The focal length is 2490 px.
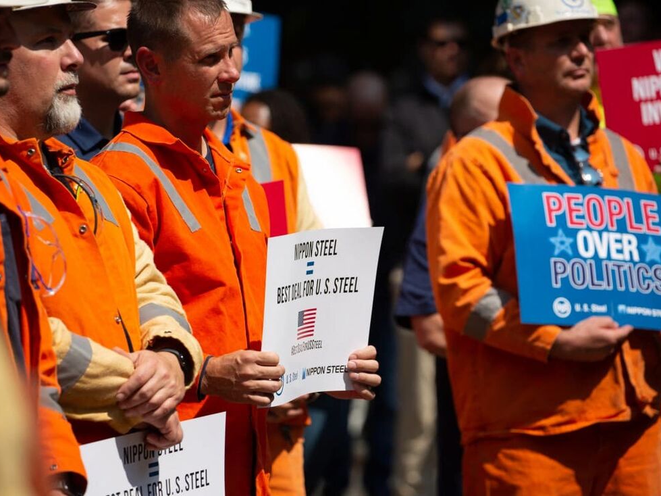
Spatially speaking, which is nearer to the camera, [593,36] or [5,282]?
[5,282]

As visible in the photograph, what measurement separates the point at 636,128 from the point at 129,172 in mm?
3850

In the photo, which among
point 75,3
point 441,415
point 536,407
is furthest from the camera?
point 441,415

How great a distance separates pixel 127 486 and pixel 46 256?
702 mm

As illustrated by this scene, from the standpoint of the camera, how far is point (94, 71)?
9.54 m

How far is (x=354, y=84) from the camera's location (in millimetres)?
21798

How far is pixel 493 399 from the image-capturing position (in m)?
9.35

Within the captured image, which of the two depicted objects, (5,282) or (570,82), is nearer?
(5,282)

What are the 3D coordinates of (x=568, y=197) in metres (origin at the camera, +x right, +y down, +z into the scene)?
(0.89, -0.19, 9.34)

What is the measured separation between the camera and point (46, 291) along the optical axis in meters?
5.97

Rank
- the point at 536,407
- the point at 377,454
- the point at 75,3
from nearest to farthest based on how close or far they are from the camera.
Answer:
the point at 75,3, the point at 536,407, the point at 377,454

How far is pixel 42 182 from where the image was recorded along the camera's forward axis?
6.30 m

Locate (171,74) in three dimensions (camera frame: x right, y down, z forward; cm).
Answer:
(-51, -55, 795)

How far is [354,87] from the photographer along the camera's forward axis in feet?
71.2

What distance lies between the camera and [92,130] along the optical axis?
31.1 ft

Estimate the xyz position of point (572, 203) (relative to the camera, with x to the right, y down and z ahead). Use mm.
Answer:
(906, -166, 9340)

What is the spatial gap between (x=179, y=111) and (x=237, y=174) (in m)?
0.28

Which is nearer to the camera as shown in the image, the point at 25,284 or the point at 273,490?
the point at 25,284

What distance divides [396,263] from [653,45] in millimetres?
7478

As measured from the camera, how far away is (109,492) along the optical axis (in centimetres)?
619

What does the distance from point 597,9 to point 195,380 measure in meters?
4.27

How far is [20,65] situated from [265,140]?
11.7 feet

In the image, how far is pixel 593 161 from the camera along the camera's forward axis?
9996 millimetres
